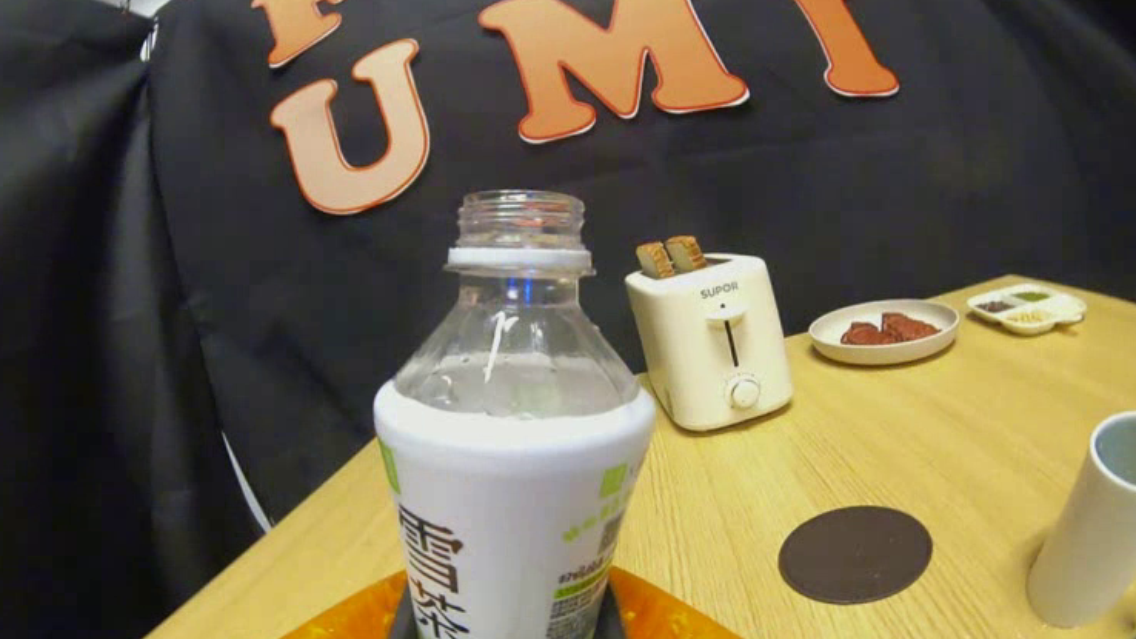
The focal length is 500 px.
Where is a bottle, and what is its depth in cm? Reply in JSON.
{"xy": [511, 531], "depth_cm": 8.5}
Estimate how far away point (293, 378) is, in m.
0.805
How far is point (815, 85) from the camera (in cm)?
52.1
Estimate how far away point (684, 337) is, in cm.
38.2
